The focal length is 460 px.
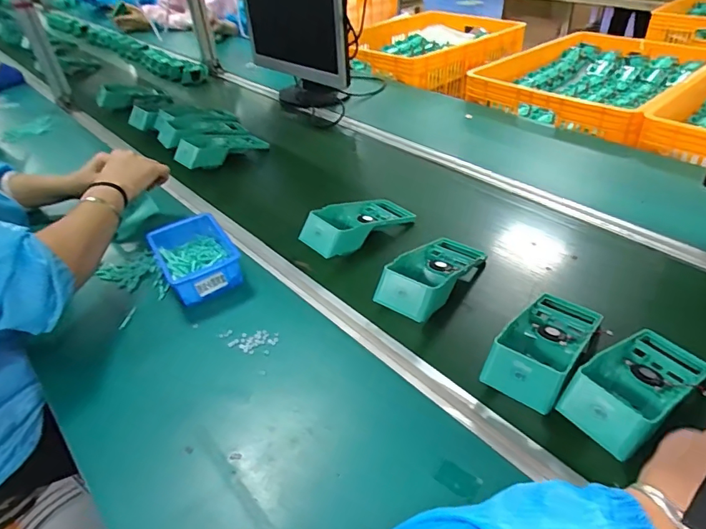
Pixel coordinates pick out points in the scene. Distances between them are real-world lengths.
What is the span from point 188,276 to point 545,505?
512 millimetres

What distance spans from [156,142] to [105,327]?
0.578 metres

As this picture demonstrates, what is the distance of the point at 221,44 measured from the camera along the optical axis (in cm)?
199.2

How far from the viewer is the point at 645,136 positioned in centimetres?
94.5

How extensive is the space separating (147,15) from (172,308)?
189.2 centimetres

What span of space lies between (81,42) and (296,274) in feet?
6.753

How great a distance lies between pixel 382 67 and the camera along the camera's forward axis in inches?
56.63

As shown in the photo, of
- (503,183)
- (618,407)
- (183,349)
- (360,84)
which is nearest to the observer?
(618,407)

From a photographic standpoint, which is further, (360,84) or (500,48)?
(500,48)

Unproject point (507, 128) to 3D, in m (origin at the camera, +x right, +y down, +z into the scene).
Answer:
(0.384, -0.339, 1.128)

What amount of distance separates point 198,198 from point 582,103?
2.812 feet

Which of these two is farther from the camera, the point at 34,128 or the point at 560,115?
the point at 34,128

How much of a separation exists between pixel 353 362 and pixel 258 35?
1081mm

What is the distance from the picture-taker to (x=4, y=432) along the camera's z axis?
669 mm

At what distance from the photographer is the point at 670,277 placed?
32.59 inches

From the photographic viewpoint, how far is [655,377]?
477 millimetres

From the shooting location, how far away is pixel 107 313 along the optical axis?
63.8 centimetres

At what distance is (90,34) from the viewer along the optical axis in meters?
2.113

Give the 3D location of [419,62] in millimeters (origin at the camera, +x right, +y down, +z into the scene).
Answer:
(207, -626, 1424)

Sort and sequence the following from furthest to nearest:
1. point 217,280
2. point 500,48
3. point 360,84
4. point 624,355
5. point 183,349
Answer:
point 500,48, point 360,84, point 217,280, point 183,349, point 624,355

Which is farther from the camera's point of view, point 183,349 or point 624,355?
point 183,349

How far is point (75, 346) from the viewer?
2.039 ft

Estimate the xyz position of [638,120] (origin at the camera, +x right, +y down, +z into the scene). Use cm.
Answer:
(61.3, -30.8, 95.3)
